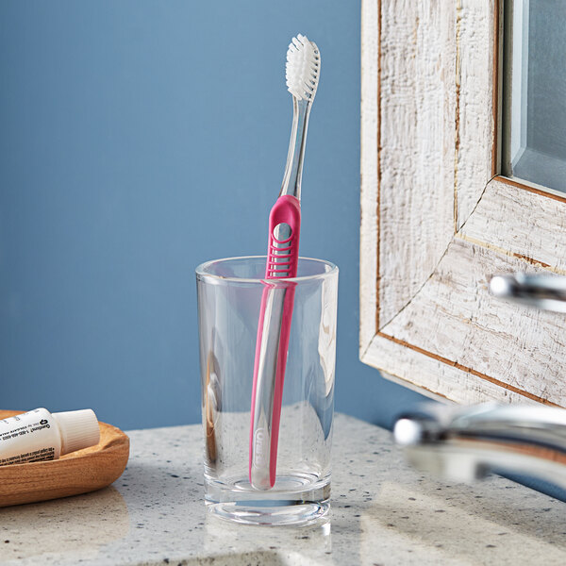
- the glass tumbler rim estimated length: 6.0 cm.
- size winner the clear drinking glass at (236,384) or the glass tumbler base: The clear drinking glass.
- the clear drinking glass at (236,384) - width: 5.4 cm.
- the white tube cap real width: 1.7 cm.
